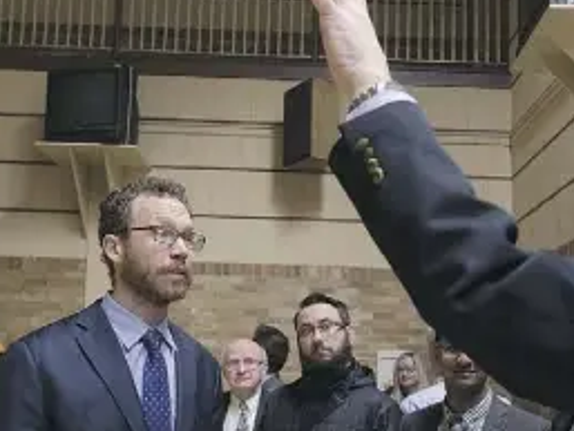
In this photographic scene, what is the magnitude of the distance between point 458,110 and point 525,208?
103cm

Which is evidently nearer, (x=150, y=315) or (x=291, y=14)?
(x=150, y=315)

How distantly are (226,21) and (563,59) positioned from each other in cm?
497

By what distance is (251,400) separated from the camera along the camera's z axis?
429cm

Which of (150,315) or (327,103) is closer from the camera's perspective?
(150,315)

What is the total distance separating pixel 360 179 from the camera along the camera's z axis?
907mm

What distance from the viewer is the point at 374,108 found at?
92 cm

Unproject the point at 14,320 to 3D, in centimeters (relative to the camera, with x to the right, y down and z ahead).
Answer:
(-198, 76, 939)

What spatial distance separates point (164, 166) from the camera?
376 inches

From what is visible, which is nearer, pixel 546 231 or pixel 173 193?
pixel 173 193

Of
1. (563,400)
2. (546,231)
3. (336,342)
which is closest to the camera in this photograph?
(563,400)

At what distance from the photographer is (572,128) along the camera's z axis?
25.2 ft

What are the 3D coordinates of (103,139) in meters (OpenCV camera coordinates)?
(-1.29, -0.54, 9.07)

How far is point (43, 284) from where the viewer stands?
939 centimetres

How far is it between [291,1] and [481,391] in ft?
25.1

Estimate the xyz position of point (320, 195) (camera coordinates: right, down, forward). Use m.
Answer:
(0.26, -0.15, 9.52)

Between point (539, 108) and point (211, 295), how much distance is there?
2747 millimetres

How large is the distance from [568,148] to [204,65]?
3.11m

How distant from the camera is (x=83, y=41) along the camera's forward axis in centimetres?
1013

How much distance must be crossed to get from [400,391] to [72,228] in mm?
3947

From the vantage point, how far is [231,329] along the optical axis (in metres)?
9.30

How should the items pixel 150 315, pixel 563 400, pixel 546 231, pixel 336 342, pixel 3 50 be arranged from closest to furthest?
1. pixel 563 400
2. pixel 150 315
3. pixel 336 342
4. pixel 546 231
5. pixel 3 50

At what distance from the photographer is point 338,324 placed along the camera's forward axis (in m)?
3.54
